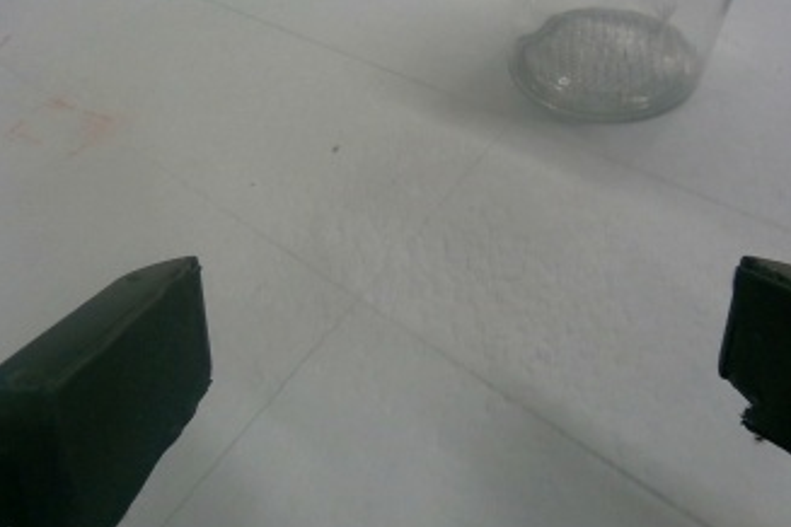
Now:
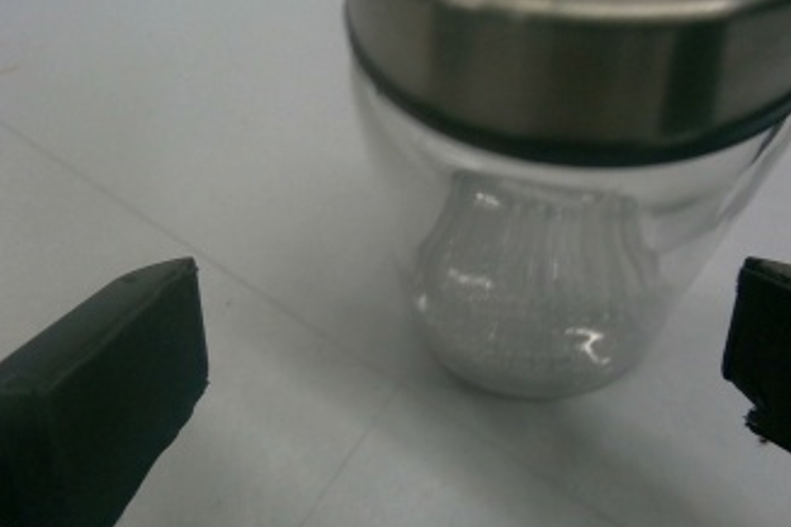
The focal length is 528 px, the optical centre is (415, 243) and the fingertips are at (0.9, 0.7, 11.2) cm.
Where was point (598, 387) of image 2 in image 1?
[654, 116]
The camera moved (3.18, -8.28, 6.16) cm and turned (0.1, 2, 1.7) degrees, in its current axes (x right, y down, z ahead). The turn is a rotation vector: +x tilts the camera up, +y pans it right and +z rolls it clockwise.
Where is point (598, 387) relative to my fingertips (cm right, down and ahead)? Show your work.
Match in image 1: (654, 116)
Lens distortion: small
Corrected for the turn = (654, 116) rotated by (-0.1, -2, -1.7) degrees = (628, 112)
Disparity in y = 112 − 387 = -275 px
Pixels from centre = 112 − 243 = -131 px
Depth = (focal length × move down − pixels from centre × move ahead) / disparity = (528 × (-8.28) − (-131) × 6.16) / (-275) = (-4371.84 − (-806.96)) / (-275) = -3564.88 / (-275) = 13.0 cm
Right of the camera = (x − centre x) × depth / focal length = (598 − 415) × 13.0 / 528 = 4.5 cm
Down from the camera = (y − centre y) × depth / focal length = (387 − 243) × 13.0 / 528 = 3.5 cm
Offset = (right, down, depth) − fingertips = (4.5, 3.5, 13.0) − (0.9, 0.7, 11.2) = (3.6, 2.8, 1.8) cm
Would the fingertips close on that exact spot? no
